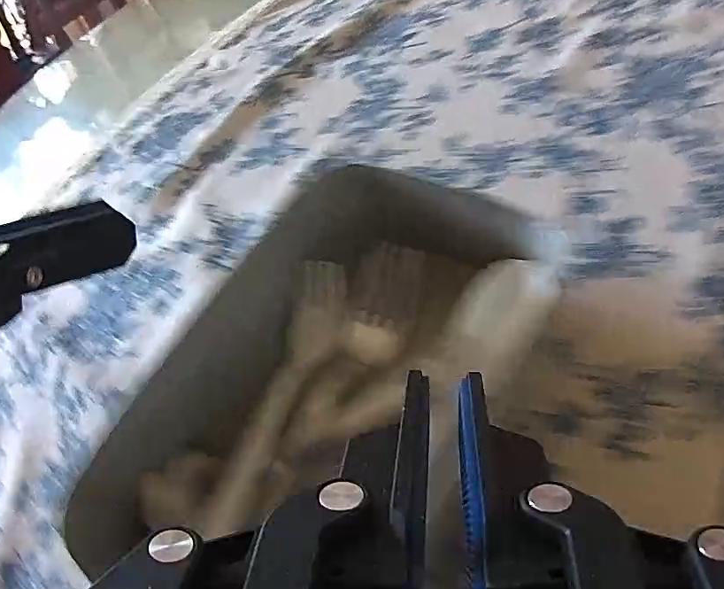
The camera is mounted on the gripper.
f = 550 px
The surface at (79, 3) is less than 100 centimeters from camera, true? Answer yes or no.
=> no
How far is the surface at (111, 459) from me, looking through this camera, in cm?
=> approx. 20.1 centimeters
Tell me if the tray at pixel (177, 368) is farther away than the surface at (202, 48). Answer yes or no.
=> no
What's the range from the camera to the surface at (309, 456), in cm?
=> approx. 22.7 centimeters
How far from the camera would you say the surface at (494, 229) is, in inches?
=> approx. 8.6 inches
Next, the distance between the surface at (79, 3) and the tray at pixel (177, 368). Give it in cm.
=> approx. 174.2 centimeters
